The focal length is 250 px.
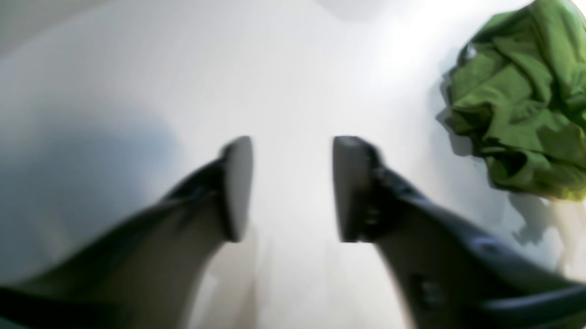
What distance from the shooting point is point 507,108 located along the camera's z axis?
23.1 centimetres

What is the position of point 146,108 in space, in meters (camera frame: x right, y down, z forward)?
(-0.130, -0.050, 0.215)

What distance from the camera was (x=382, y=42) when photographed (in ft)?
0.953

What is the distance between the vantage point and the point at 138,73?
22.6 cm

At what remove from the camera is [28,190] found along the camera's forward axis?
0.177 metres

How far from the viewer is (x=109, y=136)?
0.201 meters

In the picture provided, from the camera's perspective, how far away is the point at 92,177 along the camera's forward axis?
0.188 metres

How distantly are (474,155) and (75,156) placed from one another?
358 mm

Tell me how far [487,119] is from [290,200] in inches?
8.20

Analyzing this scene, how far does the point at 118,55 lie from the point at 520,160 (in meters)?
0.391

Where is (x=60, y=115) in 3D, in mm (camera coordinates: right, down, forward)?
(-194, -41, 201)

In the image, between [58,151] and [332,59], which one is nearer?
[58,151]

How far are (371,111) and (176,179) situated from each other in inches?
7.49

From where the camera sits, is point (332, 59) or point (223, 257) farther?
point (332, 59)

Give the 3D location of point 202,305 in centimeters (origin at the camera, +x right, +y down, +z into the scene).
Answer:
(-6.5, 9.6, 17.0)

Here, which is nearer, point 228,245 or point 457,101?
point 228,245

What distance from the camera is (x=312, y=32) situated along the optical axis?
28.1 cm

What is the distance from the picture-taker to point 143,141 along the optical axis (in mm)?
204

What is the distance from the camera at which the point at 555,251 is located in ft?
0.736

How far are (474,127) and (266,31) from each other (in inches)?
9.47

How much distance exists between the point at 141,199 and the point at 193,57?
0.473ft
